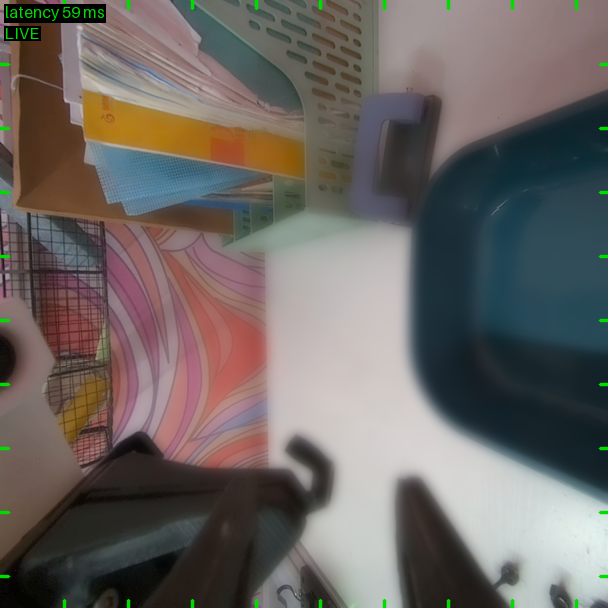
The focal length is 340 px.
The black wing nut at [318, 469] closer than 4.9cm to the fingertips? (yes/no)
yes
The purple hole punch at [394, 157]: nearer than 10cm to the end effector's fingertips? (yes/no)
no
